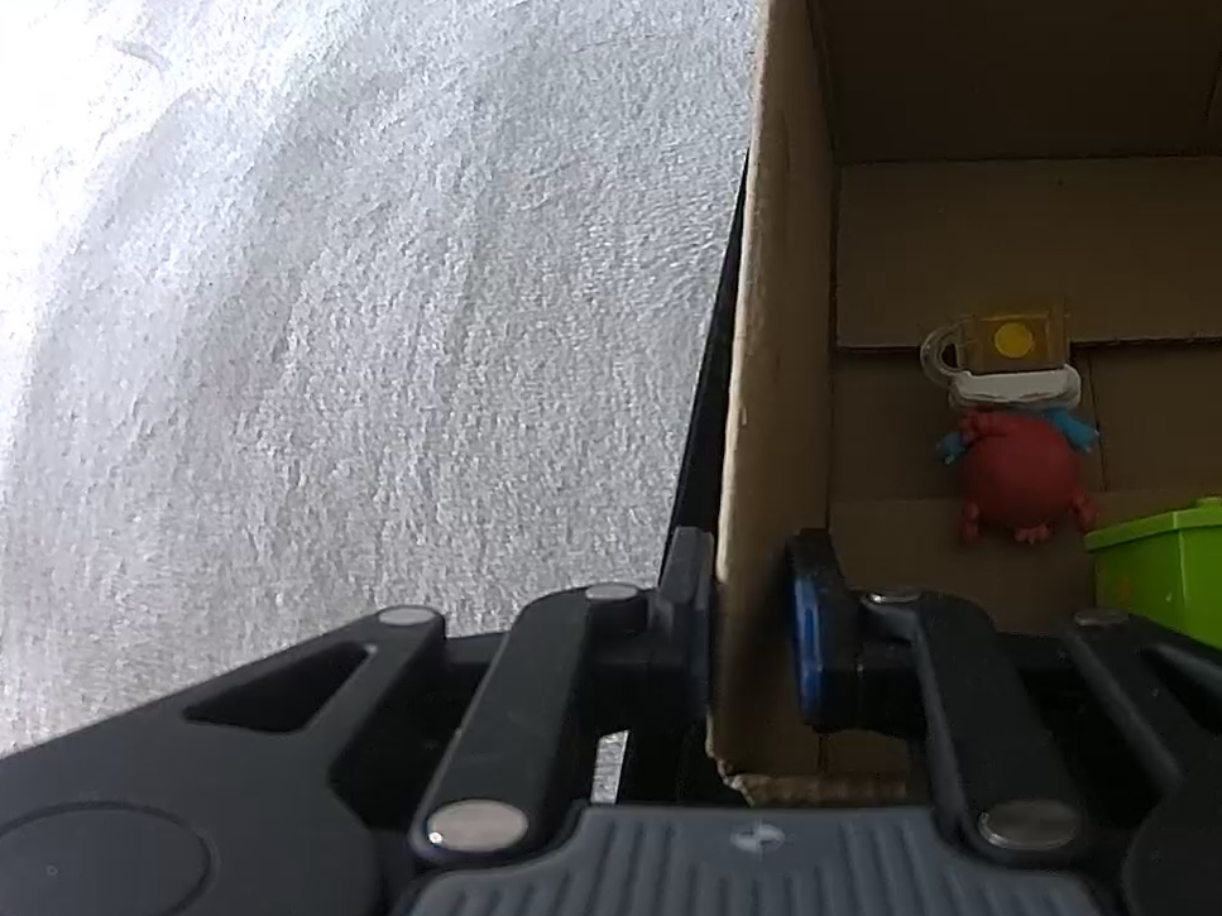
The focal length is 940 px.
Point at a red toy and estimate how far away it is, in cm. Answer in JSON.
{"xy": [1020, 473], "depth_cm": 17.8}
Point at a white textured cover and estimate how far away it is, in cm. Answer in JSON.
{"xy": [262, 273], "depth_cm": 28.6}
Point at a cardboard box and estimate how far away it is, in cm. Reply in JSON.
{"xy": [1189, 124], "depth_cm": 22.3}
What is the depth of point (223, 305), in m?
0.28
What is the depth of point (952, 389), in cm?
19.0
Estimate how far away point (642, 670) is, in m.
0.09
